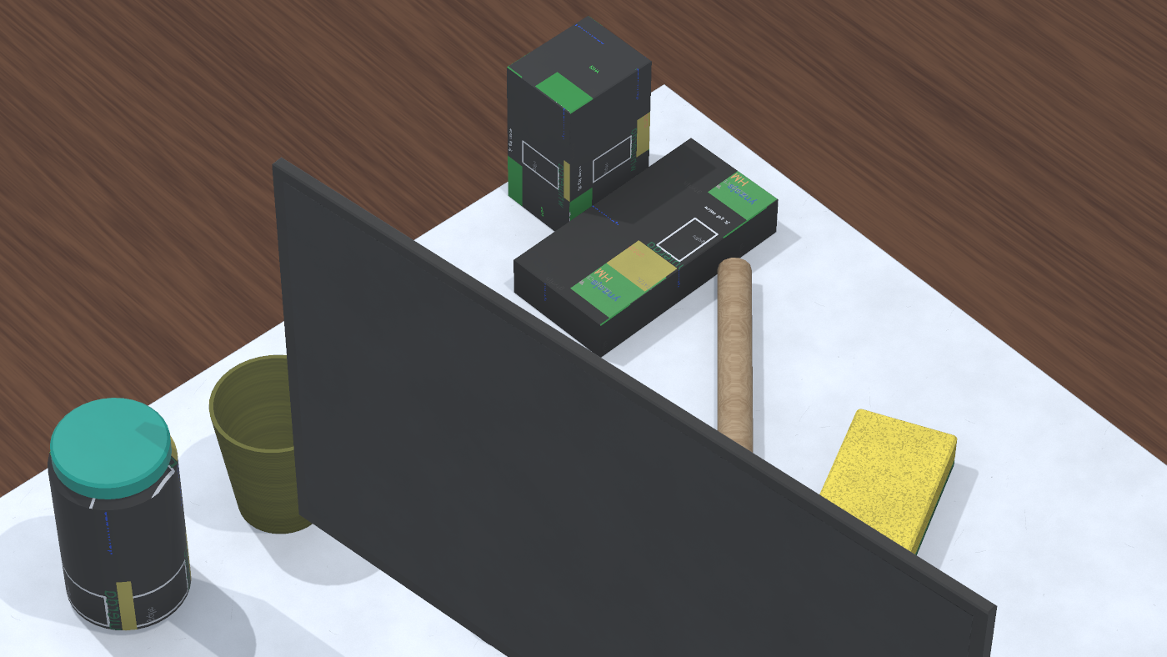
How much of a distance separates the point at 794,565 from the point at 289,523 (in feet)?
1.914

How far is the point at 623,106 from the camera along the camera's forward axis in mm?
2681

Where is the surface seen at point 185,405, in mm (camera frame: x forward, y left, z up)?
(2622, 282, -55)

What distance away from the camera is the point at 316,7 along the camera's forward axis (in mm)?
4004

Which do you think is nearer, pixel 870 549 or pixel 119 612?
pixel 870 549

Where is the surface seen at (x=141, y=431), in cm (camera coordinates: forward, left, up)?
(240.5, 28.7, -6.7)

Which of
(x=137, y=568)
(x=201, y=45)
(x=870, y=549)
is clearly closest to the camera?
(x=870, y=549)

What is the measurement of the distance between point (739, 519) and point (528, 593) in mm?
247

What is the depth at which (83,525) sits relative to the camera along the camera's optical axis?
2402 millimetres

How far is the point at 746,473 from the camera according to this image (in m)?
2.022

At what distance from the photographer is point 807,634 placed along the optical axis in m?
2.076

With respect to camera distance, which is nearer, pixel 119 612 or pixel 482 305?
pixel 482 305

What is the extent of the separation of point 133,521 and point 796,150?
1.579 meters

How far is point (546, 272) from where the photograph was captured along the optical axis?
2.664 metres

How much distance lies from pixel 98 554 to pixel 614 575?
1.352ft

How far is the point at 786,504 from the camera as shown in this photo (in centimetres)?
201.3

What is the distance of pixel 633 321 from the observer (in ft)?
8.725

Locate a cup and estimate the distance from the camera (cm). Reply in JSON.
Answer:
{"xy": [258, 442], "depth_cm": 256.0}
